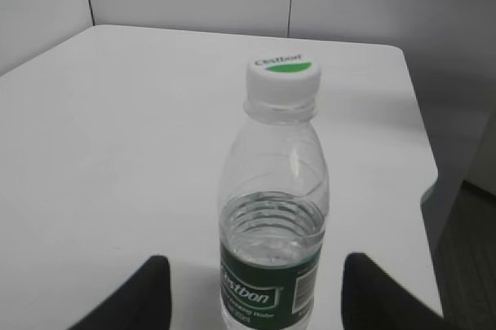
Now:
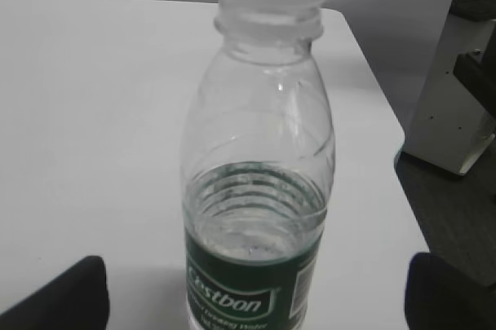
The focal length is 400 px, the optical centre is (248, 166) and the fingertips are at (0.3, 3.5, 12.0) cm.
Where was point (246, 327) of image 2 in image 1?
[258, 315]
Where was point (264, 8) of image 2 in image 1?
[274, 101]
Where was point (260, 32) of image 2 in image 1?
[272, 115]
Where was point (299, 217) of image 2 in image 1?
[308, 236]
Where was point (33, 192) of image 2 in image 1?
[115, 198]
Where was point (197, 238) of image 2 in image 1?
[227, 246]
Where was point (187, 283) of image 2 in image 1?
[220, 279]
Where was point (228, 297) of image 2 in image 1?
[245, 289]
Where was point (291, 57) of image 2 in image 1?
[295, 127]
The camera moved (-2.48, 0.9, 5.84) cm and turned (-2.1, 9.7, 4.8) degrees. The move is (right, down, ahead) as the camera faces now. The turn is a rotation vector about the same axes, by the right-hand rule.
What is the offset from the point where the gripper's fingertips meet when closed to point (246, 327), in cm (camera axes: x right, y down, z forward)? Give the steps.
In image 1: (258, 315)
Lens distortion: small
With the camera's turn undone = (258, 315) rotated by (2.1, -9.7, -4.8) degrees = (202, 301)
Parallax in x = 202 - 246 = -44 px
Pixels from centre = 202 - 248 = -46 px
Depth = (focal length * move right - pixels from centre * move ahead) / parallax = (400 * (-2.48) - (-46) * 5.84) / (-44) = (-992 - (-268.64)) / (-44) = -723.36 / (-44) = 16.4 cm
Right of the camera = (x - centre x) * depth / focal length = (246 - 248) * 16.4 / 400 = -0.1 cm
Down from the camera = (y - centre y) * depth / focal length = (327 - 166) * 16.4 / 400 = 6.6 cm
From the fingertips = (right, down, depth) - fingertips = (-0.1, 6.6, 16.4) - (0.3, 3.5, 12.0) = (-0.4, 3.1, 4.4) cm
Between the fingers? no
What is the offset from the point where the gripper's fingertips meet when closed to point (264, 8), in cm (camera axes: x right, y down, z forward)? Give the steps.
In image 1: (274, 101)
Lens distortion: small
With the camera's turn undone = (274, 101) rotated by (2.1, -9.7, -4.8) degrees = (200, 86)
Parallax in y = 86 - 8 = 78 px
Pixels from centre = 86 - 166 = -80 px
Depth = (focal length * move down - pixels from centre * move ahead) / parallax = (400 * 0.9 - (-80) * 5.84) / 78 = (360 - (-467.2)) / 78 = 827.2 / 78 = 10.6 cm
Right of the camera = (x - centre x) * depth / focal length = (264 - 248) * 10.6 / 400 = 0.4 cm
Down from the camera = (y - centre y) * depth / focal length = (8 - 166) * 10.6 / 400 = -4.2 cm
From the fingertips = (right, down, depth) - fingertips = (0.4, -4.2, 10.6) - (0.3, 3.5, 12.0) = (0.1, -7.7, -1.4) cm
Between the fingers? no
